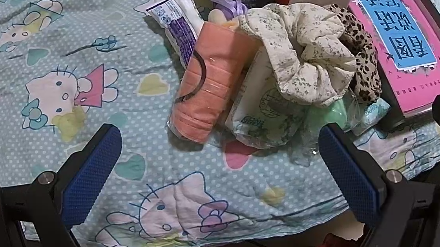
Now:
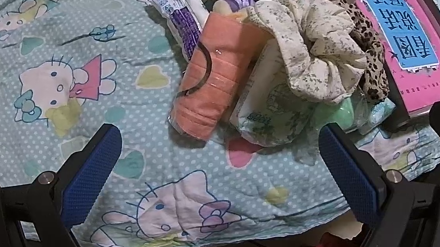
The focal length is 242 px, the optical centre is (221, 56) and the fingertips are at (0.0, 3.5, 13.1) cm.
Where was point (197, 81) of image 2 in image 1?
[193, 87]
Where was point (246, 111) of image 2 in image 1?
[240, 115]
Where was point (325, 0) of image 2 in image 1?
[315, 6]
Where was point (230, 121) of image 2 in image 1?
[226, 125]
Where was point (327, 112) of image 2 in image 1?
[319, 114]
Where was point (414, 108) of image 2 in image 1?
[410, 108]
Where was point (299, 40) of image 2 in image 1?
[287, 46]
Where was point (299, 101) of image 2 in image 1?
[291, 104]
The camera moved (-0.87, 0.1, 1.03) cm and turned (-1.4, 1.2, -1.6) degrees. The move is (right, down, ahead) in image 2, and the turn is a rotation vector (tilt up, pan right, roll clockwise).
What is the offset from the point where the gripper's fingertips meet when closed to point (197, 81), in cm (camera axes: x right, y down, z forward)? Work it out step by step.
In image 1: (193, 87)
Lens distortion: small
Corrected for the turn = (193, 87) rotated by (1.4, -1.2, 1.6) degrees = (187, 80)
Shift in x = 187 - 197 = -10 px
Pixels from centre = 187 - 221 = -34 px
Depth = (focal length × move right - pixels from centre × move ahead) / shift = (242 × (-0.87) - (-34) × 1.03) / (-10) = (-210.54 - (-35.02)) / (-10) = -175.52 / (-10) = 17.6 cm
Right of the camera = (x - centre x) × depth / focal length = (197 - 221) × 17.6 / 242 = -1.7 cm
Down from the camera = (y - centre y) × depth / focal length = (81 - 56) × 17.6 / 242 = 1.8 cm
From the fingertips = (right, down, depth) - fingertips = (-1.7, 1.8, 17.6) - (0.0, 3.5, 13.1) = (-1.7, -1.7, 4.5) cm
Between the fingers? no
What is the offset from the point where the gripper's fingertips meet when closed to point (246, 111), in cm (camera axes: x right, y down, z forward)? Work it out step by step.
In image 1: (240, 115)
Lens distortion: small
Corrected for the turn = (240, 115) rotated by (1.4, -1.2, 1.6) degrees = (233, 109)
Shift in x = 233 - 246 = -13 px
Pixels from centre = 233 - 221 = 12 px
Depth = (focal length × move right - pixels from centre × move ahead) / shift = (242 × (-0.87) - 12 × 1.03) / (-13) = (-210.54 - 12.36) / (-13) = -222.9 / (-13) = 17.1 cm
Right of the camera = (x - centre x) × depth / focal length = (246 - 221) × 17.1 / 242 = 1.8 cm
Down from the camera = (y - centre y) × depth / focal length = (111 - 56) × 17.1 / 242 = 3.9 cm
From the fingertips = (right, down, depth) - fingertips = (1.8, 3.9, 17.1) - (0.0, 3.5, 13.1) = (1.8, 0.4, 4.0) cm
Between the fingers? no
